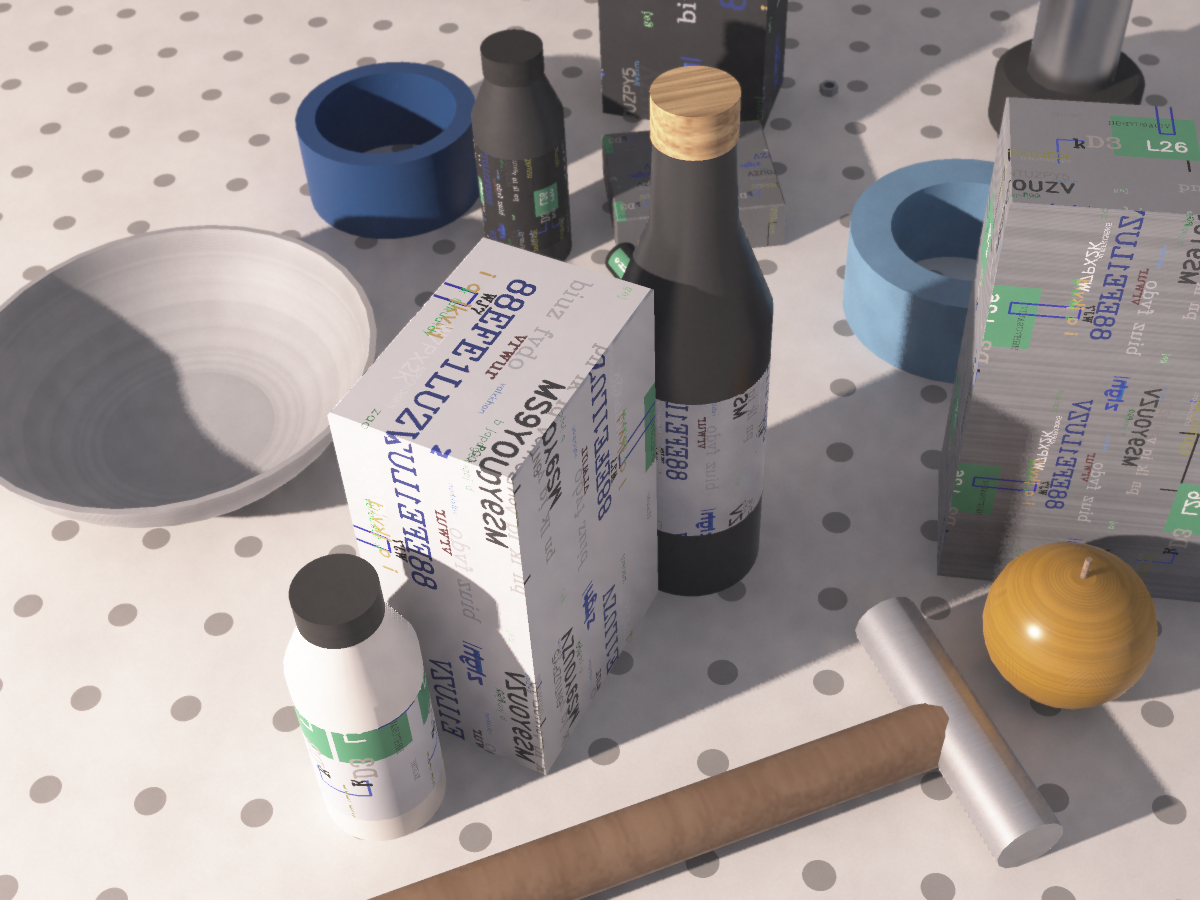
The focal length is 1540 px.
camera to the bottle at (x=521, y=148) distance pls
Report lengths in inches.

Roughly 29.3 in

I want to know how far the hammer at (x=792, y=786) is from the camera. Report lengths in inches.

Roughly 22.1 in

How far off is point (x=393, y=610) from whoever took this picture? Report lengths in inches.

Roughly 20.9 in

What's the distance from my viewpoint to point (x=838, y=663)? Report lengths in inches.

Roughly 24.7 in

Point (x=155, y=104) vs point (x=922, y=645): is the first one nearer the camera? (Y/N)

N

Is point (x=1181, y=189) more than 8.5 in from where the picture was taken? (Y/N)

Y

Determine whether point (x=736, y=878) is positioned at a distance of less than 12 in from the camera. (Y/N)

N

